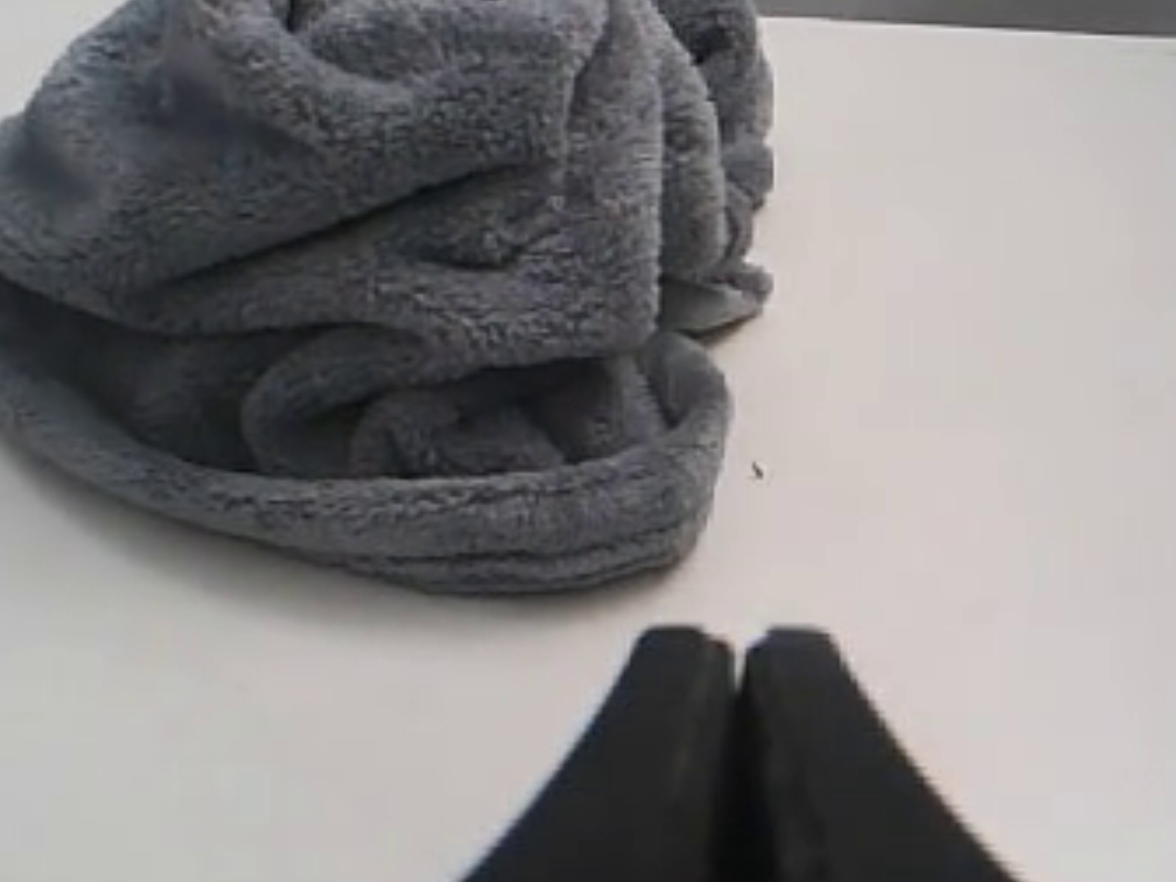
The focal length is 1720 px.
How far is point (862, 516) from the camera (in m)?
0.422
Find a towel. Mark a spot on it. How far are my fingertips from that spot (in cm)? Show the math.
Where the fingertips would meet: at (738, 844), depth ≈ 12.0 cm
Towel: at (348, 257), depth ≈ 38.1 cm
Ahead = object depth - fingertip depth = 38.1 - 12.0 = 26.1 cm
Right of the fingertips ≈ -8.3 cm
Down from the fingertips ≈ -5.6 cm
Straight-line distance = √(ahead² + right² + down²) = √(26.1² + (-8.3)² + (-5.6)²) = 28.0 cm
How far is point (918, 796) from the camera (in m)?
0.092
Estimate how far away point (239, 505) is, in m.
0.383
